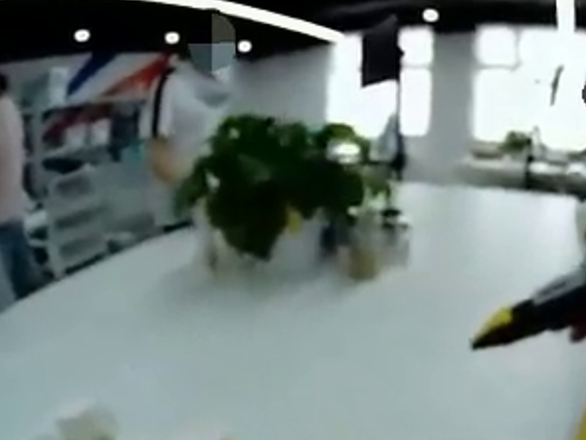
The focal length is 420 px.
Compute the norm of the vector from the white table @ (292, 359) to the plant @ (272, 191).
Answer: It's about 30.3 centimeters.
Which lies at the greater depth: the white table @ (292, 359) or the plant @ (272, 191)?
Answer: The plant sits farther back.
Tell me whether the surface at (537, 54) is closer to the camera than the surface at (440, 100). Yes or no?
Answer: yes
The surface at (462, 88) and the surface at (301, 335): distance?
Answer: Looks like 497.7 centimeters.
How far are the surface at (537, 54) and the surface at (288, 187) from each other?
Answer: It comes to 481.6 centimeters.
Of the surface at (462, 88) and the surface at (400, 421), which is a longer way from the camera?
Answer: The surface at (462, 88) is farther.
